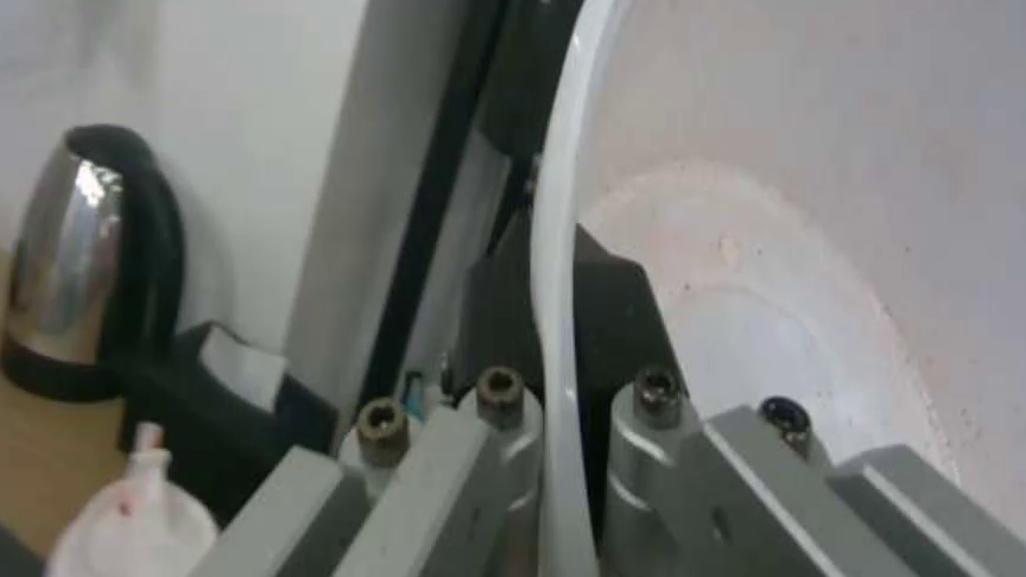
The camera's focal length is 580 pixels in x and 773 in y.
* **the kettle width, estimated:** 195 mm
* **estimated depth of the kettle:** 651 mm
